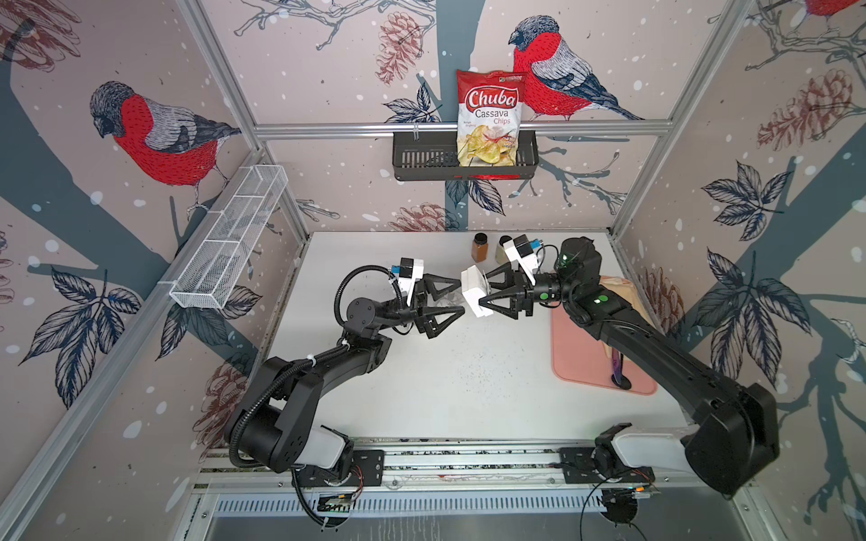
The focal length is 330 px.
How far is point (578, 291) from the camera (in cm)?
58.8
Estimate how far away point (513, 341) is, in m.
0.952
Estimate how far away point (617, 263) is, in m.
1.152
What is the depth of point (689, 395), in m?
0.443
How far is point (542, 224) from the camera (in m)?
1.254
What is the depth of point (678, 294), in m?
0.949
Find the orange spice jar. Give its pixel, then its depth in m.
(480, 242), 1.073 m
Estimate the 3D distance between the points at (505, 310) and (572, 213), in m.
0.739
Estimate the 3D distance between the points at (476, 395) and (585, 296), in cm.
41.8
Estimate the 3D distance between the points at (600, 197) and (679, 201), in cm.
25.4
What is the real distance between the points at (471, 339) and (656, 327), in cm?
59.3
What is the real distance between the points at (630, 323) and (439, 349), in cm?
54.5
